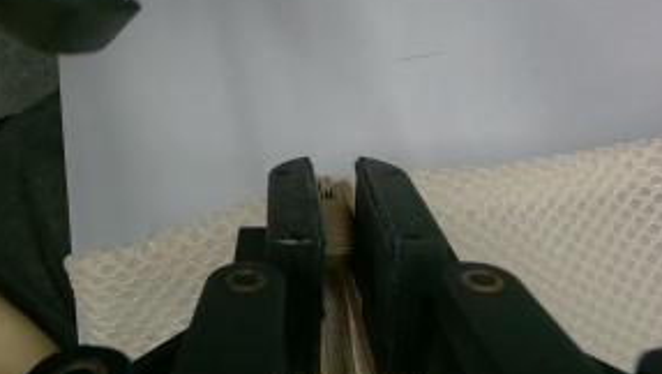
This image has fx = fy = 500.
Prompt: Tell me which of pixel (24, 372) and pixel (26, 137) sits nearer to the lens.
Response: pixel (24, 372)

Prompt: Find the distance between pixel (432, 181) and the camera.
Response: about 13.2 centimeters

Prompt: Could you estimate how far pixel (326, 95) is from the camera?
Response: about 15.5 centimeters

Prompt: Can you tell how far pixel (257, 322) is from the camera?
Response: about 5.9 centimeters

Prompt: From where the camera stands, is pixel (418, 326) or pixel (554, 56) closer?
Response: pixel (418, 326)

